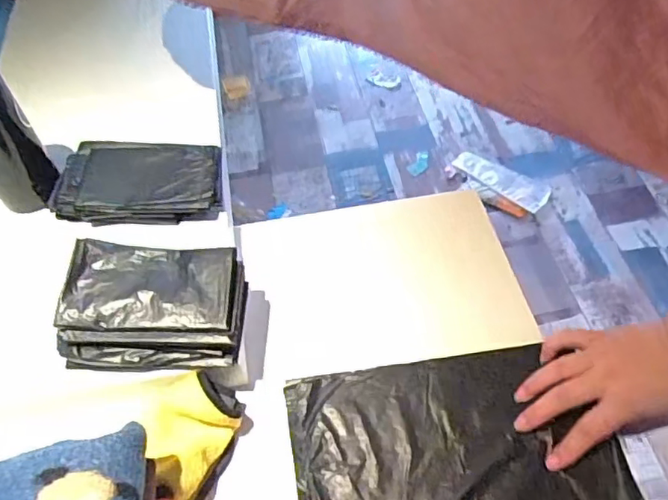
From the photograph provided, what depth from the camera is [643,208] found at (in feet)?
5.14

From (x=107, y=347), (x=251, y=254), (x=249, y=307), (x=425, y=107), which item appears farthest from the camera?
(x=425, y=107)

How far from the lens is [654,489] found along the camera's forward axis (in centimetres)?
110.8

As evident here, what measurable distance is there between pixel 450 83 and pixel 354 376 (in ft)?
1.32

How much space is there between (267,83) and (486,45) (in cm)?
116.5

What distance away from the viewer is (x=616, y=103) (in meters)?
0.70

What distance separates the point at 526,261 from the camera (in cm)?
149.2

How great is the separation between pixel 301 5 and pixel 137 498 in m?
0.52

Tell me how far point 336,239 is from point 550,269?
96.9cm

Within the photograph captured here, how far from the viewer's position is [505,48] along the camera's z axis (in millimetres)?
674

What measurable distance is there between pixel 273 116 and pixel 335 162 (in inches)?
9.41

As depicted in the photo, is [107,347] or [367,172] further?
[367,172]

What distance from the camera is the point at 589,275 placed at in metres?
1.46

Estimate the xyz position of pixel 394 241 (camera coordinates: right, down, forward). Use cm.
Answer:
(7.7, -1.1, 71.6)

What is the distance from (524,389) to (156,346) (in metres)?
0.33

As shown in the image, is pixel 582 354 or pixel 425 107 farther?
pixel 425 107

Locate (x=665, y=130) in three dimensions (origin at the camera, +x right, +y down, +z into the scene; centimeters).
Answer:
(42.6, -15.4, 72.0)

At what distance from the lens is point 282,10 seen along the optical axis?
61.4 centimetres

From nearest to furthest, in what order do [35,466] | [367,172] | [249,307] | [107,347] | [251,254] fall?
[35,466] → [107,347] → [249,307] → [251,254] → [367,172]

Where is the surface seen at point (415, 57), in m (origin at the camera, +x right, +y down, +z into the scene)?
(0.103, -0.242, 0.702)

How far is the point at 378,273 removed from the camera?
2.433 ft

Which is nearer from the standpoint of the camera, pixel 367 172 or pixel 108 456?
pixel 108 456

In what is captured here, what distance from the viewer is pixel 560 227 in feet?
5.13
